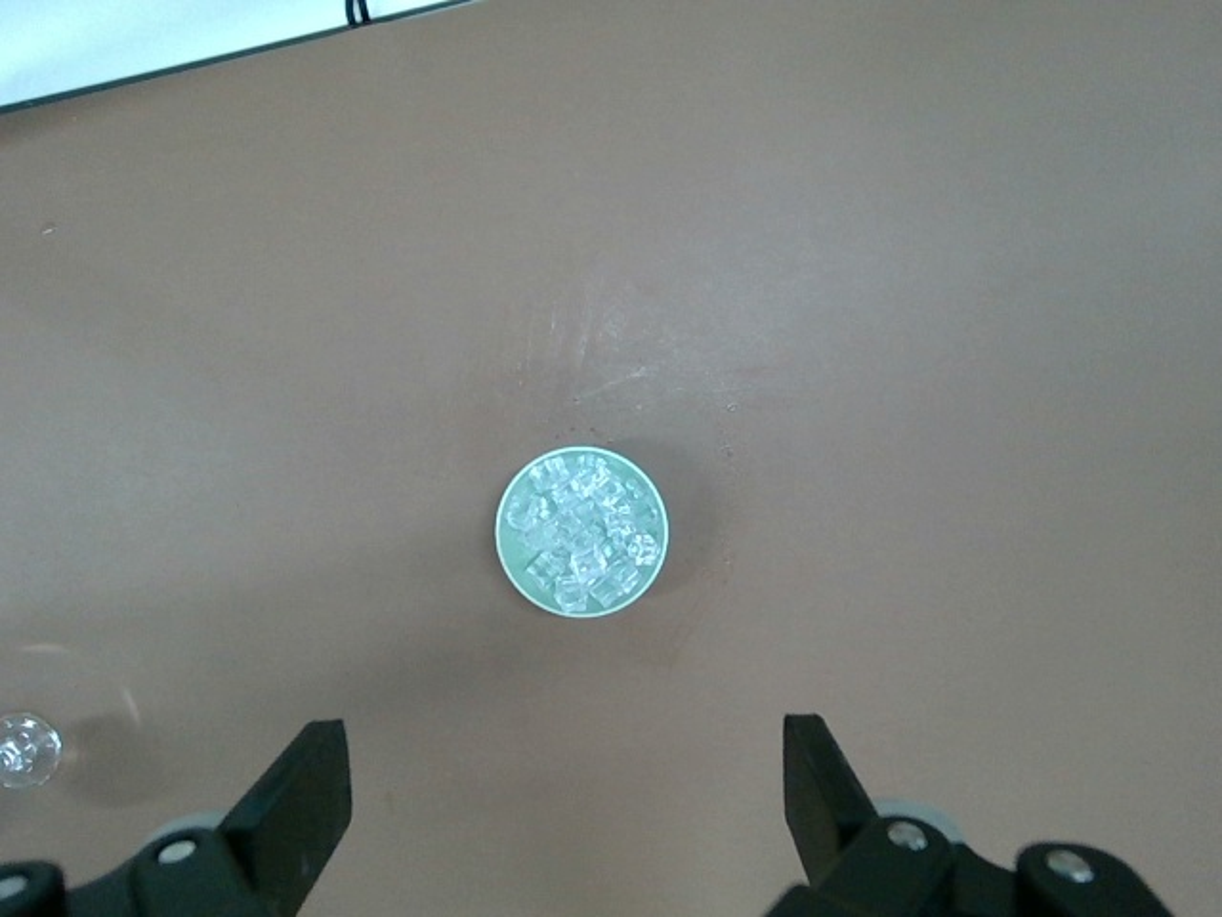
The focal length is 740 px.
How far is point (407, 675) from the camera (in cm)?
64.1
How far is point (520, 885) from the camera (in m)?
0.654
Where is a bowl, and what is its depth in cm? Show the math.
Location: (510, 503)
Endpoints: (495, 533), (669, 533)
Apparent span = 669 - 495 = 174 px
True span ≈ 13.6 cm
Distance = focal length * true span / apparent span = 740 * 13.6 / 174 = 57.8 cm
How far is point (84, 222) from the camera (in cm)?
62.0
